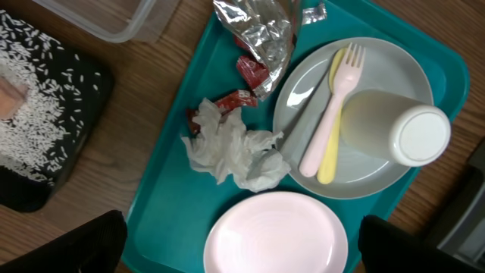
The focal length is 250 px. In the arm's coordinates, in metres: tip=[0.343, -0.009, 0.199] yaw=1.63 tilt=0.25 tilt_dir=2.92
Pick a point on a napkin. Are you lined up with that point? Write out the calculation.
Napkin: at (229, 150)
Spot straight below the gripper: (231, 137)
Gap right in the image ≈ -0.001 m
Gap up in the image ≈ -0.013 m
Image right, in the arm's axes = (cos(yaw), sin(yaw)) = (cos(1.63), sin(1.63)) = (-0.059, 0.998)
Image up, in the arm's axes = (-sin(yaw), cos(yaw)) = (-0.998, -0.059)
Move = gap right × image right + gap up × image up = -0.001 × (-0.059, 0.998) + (-0.013) × (-0.998, -0.059) = (0.013, 0.000) m
Target = tip + move = (0.343, -0.009) + (0.013, 0.000) = (0.356, -0.009) m
Length of the move = √(0.013² + 0.000²) = 0.013 m
Lined up (within 0.02 m)? 0.013 < 0.02, so yes
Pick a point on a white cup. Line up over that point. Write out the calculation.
White cup: at (396, 128)
Spot straight below the gripper: (231, 137)
Gap right in the image ≈ 0.144 m
Gap up in the image ≈ 0.016 m
Image right, in the arm's axes = (cos(yaw), sin(yaw)) = (cos(1.63), sin(1.63)) = (-0.059, 0.998)
Image up, in the arm's axes = (-sin(yaw), cos(yaw)) = (-0.998, -0.059)
Move = gap right × image right + gap up × image up = 0.144 × (-0.059, 0.998) + 0.016 × (-0.998, -0.059) = (-0.024, 0.143) m
Target = tip + move = (0.343, -0.009) + (-0.024, 0.143) = (0.319, 0.134) m
Length of the move = √((-0.024)² + 0.143²) = 0.145 m
Lined up already (within 0.02 m)? 0.145 ≥ 0.02, so no
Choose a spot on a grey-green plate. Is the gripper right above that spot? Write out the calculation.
Grey-green plate: at (392, 73)
Spot straight below the gripper: (231, 137)
Gap right in the image ≈ 0.187 m
Gap up in the image ≈ 0.067 m
Image right, in the arm's axes = (cos(yaw), sin(yaw)) = (cos(1.63), sin(1.63)) = (-0.059, 0.998)
Image up, in the arm's axes = (-sin(yaw), cos(yaw)) = (-0.998, -0.059)
Move = gap right × image right + gap up × image up = 0.187 × (-0.059, 0.998) + 0.067 × (-0.998, -0.059) = (-0.078, 0.183) m
Target = tip + move = (0.343, -0.009) + (-0.078, 0.183) = (0.265, 0.174) m
Length of the move = √((-0.078)² + 0.183²) = 0.199 m
Lined up (within 0.02 m)? 0.199 ≥ 0.02, so no
